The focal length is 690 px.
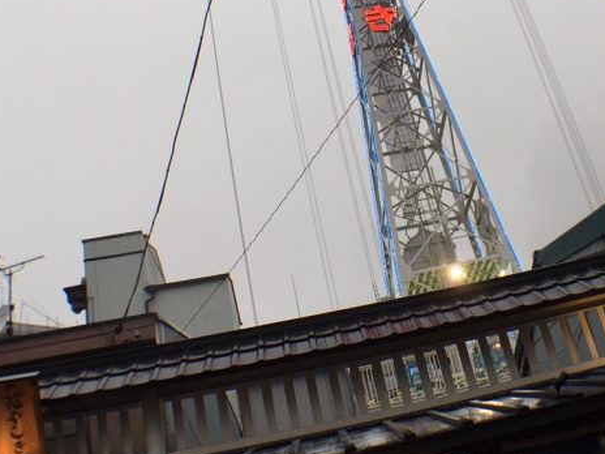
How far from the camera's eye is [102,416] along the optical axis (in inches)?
396

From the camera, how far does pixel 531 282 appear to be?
33.8ft

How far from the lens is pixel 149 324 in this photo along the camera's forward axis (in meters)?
19.2

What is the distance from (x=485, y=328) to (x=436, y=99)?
77.9 ft

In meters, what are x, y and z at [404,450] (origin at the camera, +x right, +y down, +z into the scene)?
(1.24, 2.58, 8.36)

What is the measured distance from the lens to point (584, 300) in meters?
10.0

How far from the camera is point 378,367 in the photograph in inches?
396

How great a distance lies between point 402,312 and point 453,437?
2.57 metres

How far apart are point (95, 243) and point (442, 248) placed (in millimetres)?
14610

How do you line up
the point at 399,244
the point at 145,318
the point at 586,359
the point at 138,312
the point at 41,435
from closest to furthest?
the point at 41,435
the point at 586,359
the point at 145,318
the point at 138,312
the point at 399,244

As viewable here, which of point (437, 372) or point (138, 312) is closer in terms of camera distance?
point (437, 372)

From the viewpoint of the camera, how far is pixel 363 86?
3285 cm

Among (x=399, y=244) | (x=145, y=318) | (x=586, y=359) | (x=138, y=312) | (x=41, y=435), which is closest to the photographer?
(x=41, y=435)

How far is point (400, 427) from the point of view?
914 cm

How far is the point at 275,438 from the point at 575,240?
1041 cm

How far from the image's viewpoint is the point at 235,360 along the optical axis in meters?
9.75

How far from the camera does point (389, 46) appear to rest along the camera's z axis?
1295 inches

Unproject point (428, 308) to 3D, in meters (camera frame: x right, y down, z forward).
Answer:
(1.90, 1.19, 10.34)

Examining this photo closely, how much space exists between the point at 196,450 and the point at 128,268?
15087mm

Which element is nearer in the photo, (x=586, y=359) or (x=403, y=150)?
(x=586, y=359)

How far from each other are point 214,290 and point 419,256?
11309 mm

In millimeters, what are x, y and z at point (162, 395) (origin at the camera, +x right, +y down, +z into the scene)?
(-1753, 2162, 9818)

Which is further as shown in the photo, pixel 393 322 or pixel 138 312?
pixel 138 312
